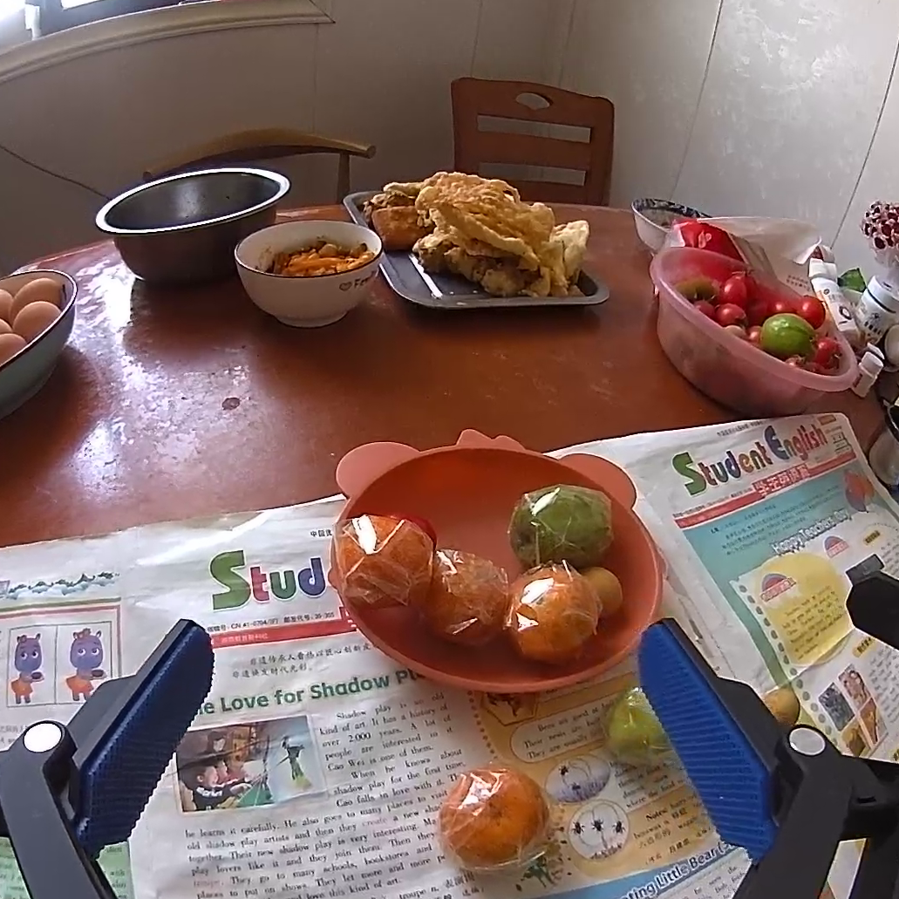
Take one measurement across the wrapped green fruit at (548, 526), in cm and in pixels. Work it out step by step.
True size ≈ 5.1 cm
Edge pixels: (509, 526), (612, 526)
Size in the image = 612 - 509 = 103 px
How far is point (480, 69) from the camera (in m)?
1.034
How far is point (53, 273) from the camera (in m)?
0.357
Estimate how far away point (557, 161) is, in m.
1.045
